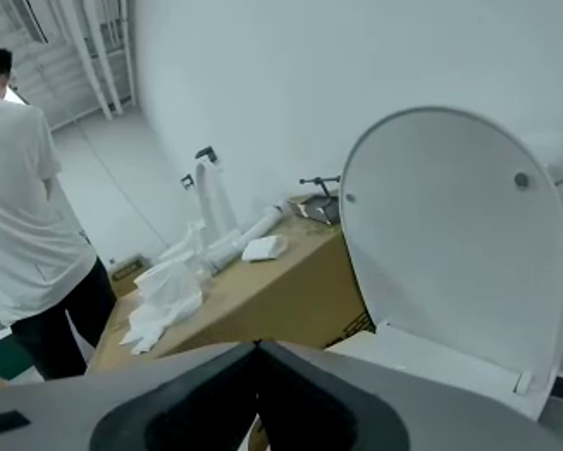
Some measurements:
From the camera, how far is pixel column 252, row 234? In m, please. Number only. 0.791
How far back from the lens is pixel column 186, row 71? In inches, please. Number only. 53.1
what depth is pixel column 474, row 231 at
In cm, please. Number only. 29.5
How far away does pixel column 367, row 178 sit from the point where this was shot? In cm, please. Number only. 41.3
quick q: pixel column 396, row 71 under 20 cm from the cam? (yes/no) No
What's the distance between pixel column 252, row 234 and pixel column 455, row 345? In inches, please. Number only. 23.1
